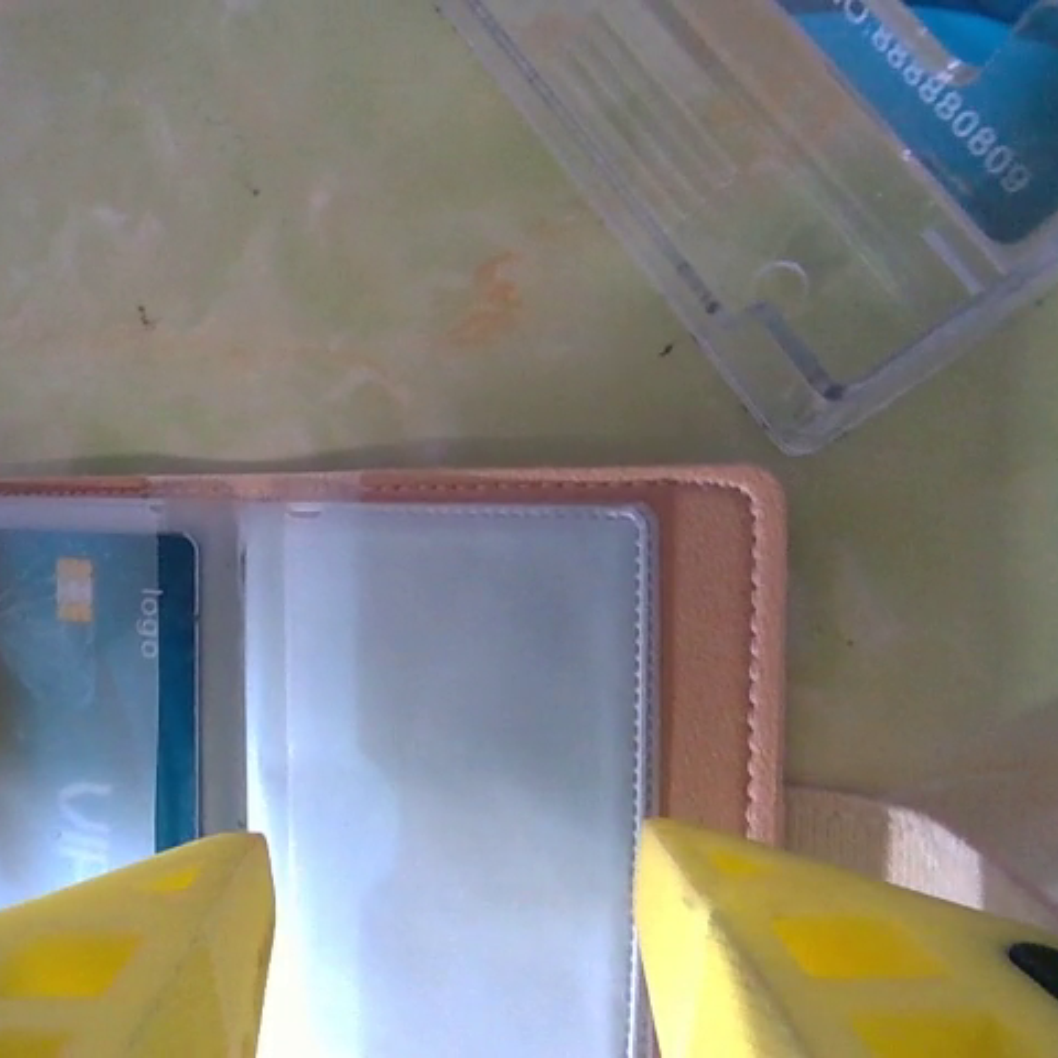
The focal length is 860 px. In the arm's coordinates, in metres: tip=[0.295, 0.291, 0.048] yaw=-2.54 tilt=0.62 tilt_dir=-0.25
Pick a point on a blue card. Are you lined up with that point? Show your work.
Blue card: pixel (1026, 91)
Where the gripper would land, going straight down: (528, 803)
Gap right in the picture: about 0.060 m
Gap up in the picture: about 0.085 m
Picture right, in the arm's axes = (cos(yaw), sin(yaw)) = (cos(-2.54), sin(-2.54)) = (-0.824, -0.566)
Picture up, in the arm's axes = (-sin(yaw), cos(yaw)) = (0.566, -0.824)
Move = gap right * picture right + gap up * picture up = 0.060 * (-0.824, -0.566) + 0.085 * (0.566, -0.824) = (-0.001, -0.104) m
Goal = tip + move = (0.295, 0.291) + (-0.001, -0.104) = (0.294, 0.187) m
Length of the move = sqrt((-0.001)^2 + (-0.104)^2) = 0.104 m
Lined up (within 0.02 m)? 0.104 >= 0.02, so no
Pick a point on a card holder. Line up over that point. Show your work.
Card holder: pixel (715, 640)
Where the gripper would land, going straight down: (528, 803)
Gap right in the picture: about 0.025 m
Gap up in the picture: about 0.022 m
Picture right, in the arm's axes = (cos(yaw), sin(yaw)) = (cos(-2.54), sin(-2.54)) = (-0.824, -0.566)
Picture up, in the arm's axes = (-sin(yaw), cos(yaw)) = (0.566, -0.824)
Move = gap right * picture right + gap up * picture up = 0.025 * (-0.824, -0.566) + 0.022 * (0.566, -0.824) = (-0.008, -0.032) m
Goal = tip + move = (0.295, 0.291) + (-0.008, -0.032) = (0.287, 0.259) m
Length of the move = sqrt((-0.008)^2 + (-0.032)^2) = 0.033 m
Lined up before the move (within 0.02 m)? 0.033 >= 0.02, so no
